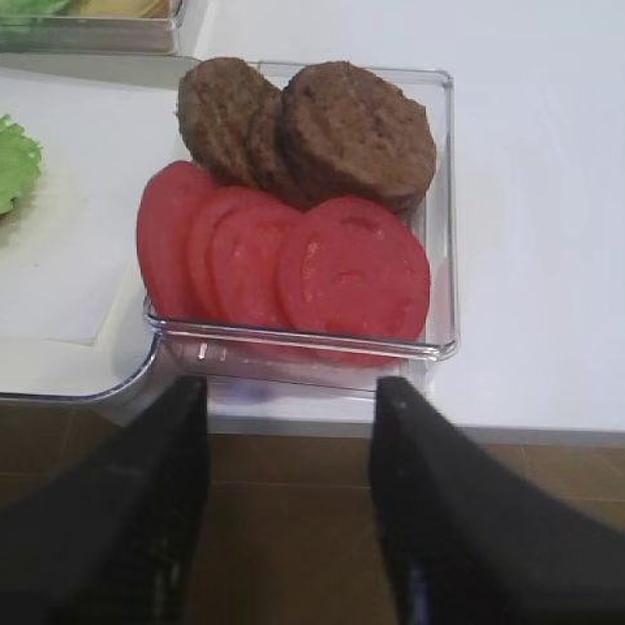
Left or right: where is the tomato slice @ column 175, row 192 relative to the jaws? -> left
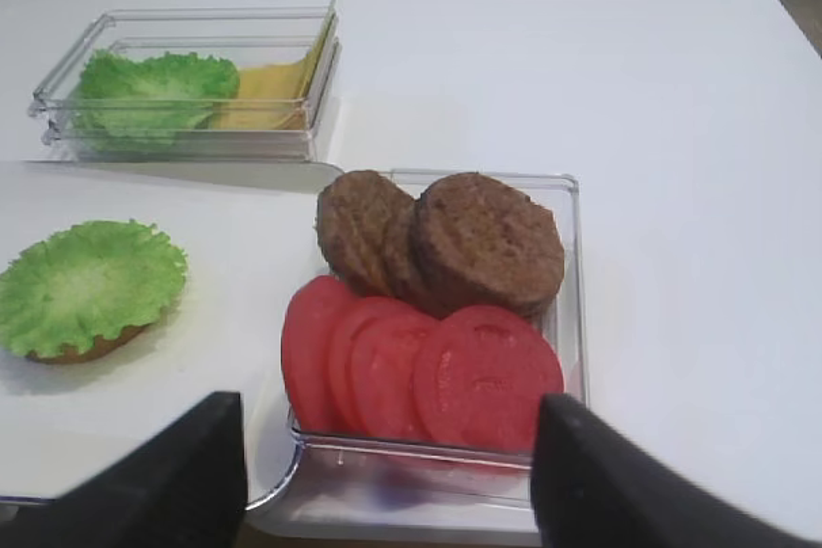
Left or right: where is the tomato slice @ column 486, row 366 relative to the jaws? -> right
